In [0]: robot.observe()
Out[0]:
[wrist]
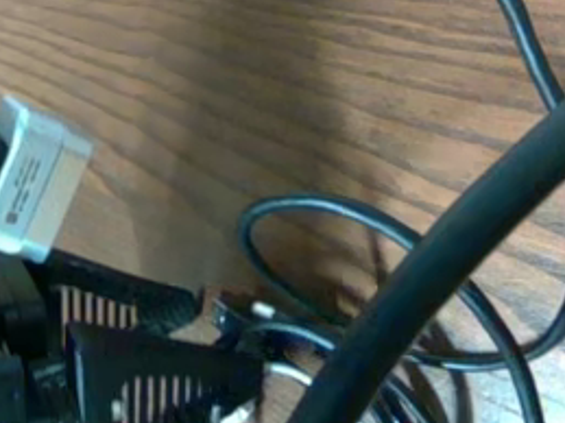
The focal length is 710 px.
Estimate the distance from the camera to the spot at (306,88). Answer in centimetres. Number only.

26.2

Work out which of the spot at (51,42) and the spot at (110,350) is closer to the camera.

spot at (110,350)

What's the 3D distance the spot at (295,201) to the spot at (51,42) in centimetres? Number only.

20.5

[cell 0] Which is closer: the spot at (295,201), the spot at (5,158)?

spot at (5,158)

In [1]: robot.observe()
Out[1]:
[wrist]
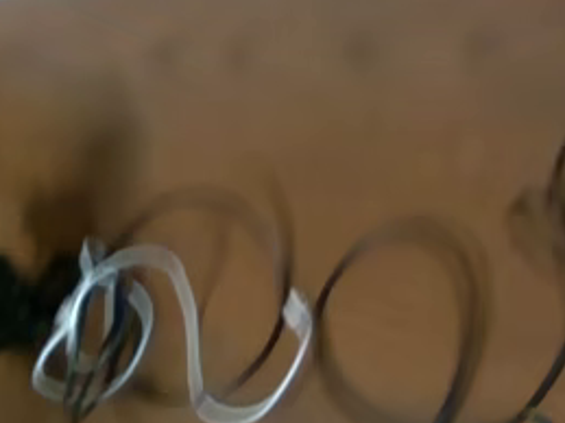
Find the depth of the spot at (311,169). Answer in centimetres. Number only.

52.8

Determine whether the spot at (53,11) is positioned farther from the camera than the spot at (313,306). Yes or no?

Yes.

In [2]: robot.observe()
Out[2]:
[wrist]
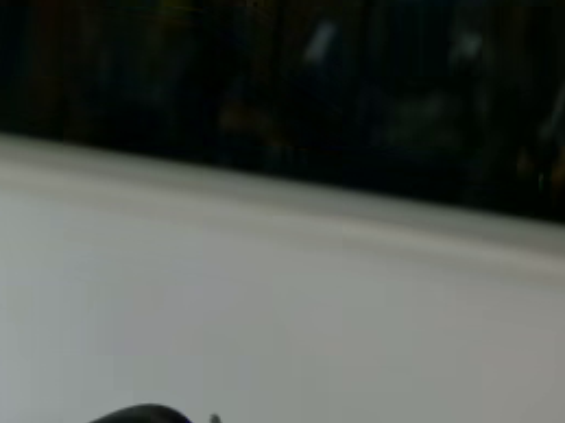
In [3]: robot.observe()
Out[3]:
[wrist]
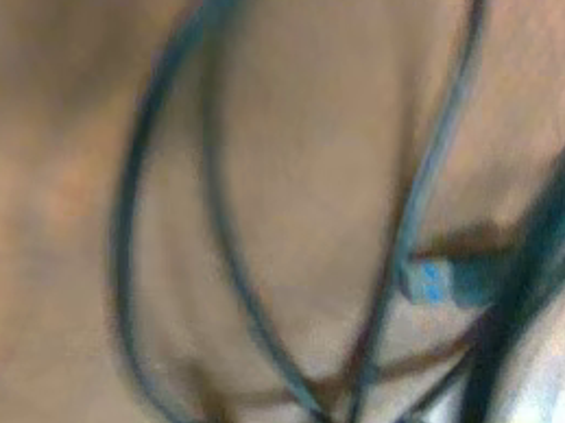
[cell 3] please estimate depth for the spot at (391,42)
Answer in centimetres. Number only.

20.2

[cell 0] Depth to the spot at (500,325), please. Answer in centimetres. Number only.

20.8

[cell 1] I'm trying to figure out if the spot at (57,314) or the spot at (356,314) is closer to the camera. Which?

spot at (356,314)

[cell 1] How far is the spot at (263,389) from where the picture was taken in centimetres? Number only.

47.2

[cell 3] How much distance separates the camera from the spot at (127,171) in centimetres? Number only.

20.3

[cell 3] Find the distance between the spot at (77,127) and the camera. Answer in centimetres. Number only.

20.3

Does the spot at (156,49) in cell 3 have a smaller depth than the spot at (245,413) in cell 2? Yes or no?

Yes.

